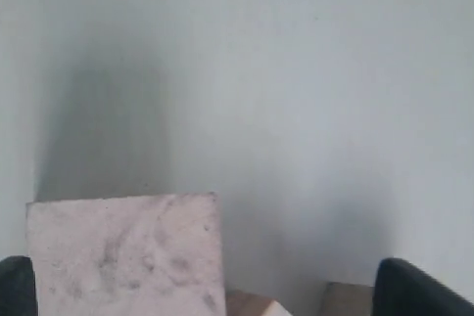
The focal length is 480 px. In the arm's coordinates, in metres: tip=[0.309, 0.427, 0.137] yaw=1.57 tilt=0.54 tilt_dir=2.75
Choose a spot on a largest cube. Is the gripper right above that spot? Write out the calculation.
Largest cube: at (125, 290)
Spot straight below the gripper: (156, 264)
Error right in the picture ≈ -0.012 m
Error up in the picture ≈ -0.009 m
Picture right, in the arm's axes = (cos(yaw), sin(yaw)) = (cos(1.57), sin(1.57)) = (0.001, 1.000)
Picture up, in the arm's axes = (-sin(yaw), cos(yaw)) = (-1.000, 0.001)
Move = error right * picture right + error up * picture up = -0.012 * (0.001, 1.000) + (-0.009) * (-1.000, 0.001) = (0.009, -0.012) m
Target = tip + move = (0.309, 0.427) + (0.009, -0.012) = (0.318, 0.415) m
Length of the move = sqrt(0.009^2 + (-0.012)^2) = 0.015 m
Lined up (within 0.02 m)? 0.015 < 0.02, so yes
